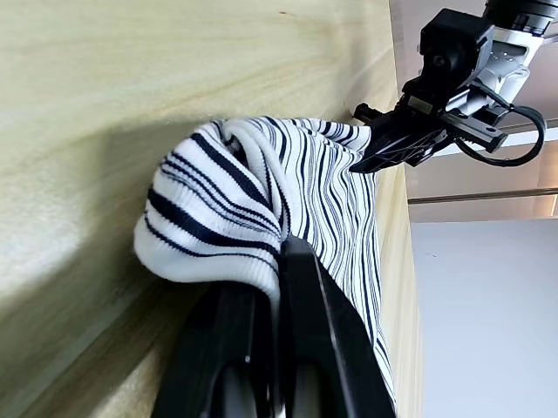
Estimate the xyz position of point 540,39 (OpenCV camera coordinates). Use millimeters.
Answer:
(253, -176, 243)

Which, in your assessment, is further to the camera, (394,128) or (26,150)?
(394,128)

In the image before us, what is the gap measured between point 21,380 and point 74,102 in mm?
63

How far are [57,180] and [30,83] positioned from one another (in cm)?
2.2

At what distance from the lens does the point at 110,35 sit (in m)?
0.07

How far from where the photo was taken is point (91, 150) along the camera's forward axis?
0.07m

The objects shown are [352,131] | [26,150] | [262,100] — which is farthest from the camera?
[352,131]

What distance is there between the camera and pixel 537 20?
232mm

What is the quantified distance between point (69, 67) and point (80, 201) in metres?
0.03

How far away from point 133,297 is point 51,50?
0.06 metres

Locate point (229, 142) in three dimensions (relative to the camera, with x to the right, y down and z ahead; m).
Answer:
(-0.016, -0.027, 0.088)

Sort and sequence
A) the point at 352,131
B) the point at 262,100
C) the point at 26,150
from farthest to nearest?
the point at 352,131, the point at 262,100, the point at 26,150

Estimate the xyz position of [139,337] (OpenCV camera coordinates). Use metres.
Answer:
(-0.038, 0.031, 0.072)

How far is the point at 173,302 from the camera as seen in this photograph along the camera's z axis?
7.8 centimetres

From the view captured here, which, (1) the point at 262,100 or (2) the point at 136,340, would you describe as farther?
(1) the point at 262,100

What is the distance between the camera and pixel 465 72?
215mm

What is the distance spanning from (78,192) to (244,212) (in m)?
0.04

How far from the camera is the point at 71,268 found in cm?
6.2

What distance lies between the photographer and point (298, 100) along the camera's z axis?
0.549ft

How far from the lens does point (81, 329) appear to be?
0.06 meters

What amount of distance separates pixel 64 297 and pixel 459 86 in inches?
11.31

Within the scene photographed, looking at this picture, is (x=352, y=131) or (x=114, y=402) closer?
(x=114, y=402)

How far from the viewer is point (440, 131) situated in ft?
0.79
